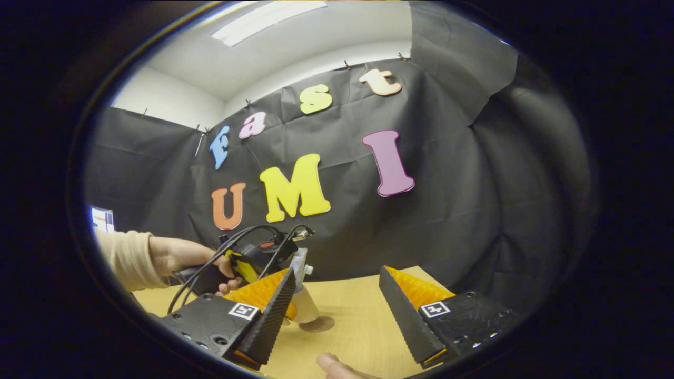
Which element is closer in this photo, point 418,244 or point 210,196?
point 418,244

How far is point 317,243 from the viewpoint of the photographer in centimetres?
69.8

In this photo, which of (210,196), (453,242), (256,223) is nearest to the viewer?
(453,242)

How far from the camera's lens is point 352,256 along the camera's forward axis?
2.158 feet

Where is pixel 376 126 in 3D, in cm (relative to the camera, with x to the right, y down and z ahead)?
(17.5, -34.3, 68.8)

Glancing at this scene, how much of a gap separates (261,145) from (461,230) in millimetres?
1127

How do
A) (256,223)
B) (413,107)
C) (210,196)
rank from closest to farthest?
1. (413,107)
2. (256,223)
3. (210,196)

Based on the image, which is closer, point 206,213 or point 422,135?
point 422,135

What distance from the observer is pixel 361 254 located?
0.648 metres

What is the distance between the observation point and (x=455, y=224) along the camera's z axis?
52.6cm

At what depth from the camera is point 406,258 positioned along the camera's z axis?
59.2 centimetres

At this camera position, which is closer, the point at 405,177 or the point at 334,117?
the point at 405,177

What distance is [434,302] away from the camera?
6.8cm

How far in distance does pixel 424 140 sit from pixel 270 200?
77.8cm

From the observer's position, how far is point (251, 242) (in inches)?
30.01

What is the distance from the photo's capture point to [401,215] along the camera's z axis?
24.12 inches

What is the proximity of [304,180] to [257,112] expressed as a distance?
77.1cm

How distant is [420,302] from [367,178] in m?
0.618

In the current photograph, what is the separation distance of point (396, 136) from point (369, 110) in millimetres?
231

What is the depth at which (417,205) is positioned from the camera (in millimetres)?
594

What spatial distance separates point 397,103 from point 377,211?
1.891ft

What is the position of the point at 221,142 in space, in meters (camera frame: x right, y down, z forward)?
(-0.935, -0.468, 1.065)

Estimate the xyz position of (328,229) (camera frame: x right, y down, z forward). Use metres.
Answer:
(-0.040, 0.168, 0.695)
